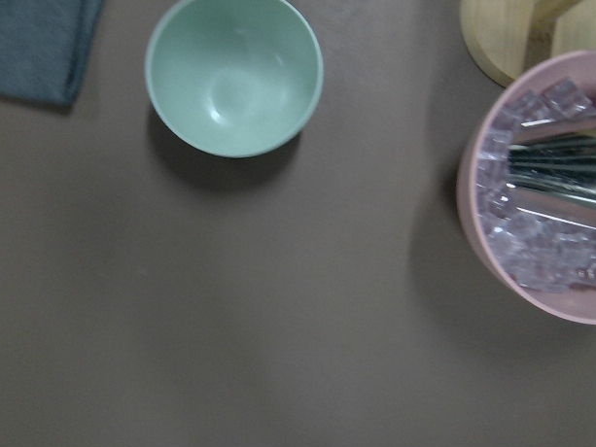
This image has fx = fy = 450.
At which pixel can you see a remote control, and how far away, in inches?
I don't see any remote control in this image.
Locate the mint-green bowl and estimate the distance from the camera (inches).
(233, 76), 15.4 inches
Would you say point (411, 58) is behind point (533, 160), depth-wise, from the camera's view? Yes or no?
Yes
Locate a pink bowl and estimate the distance from the camera (inches).
(468, 221), 13.0 inches
At which pixel can you see the folded grey cloth, and how far away, in inches?
(33, 35), 14.9 inches
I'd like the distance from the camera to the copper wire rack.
I don't see any copper wire rack in this image.
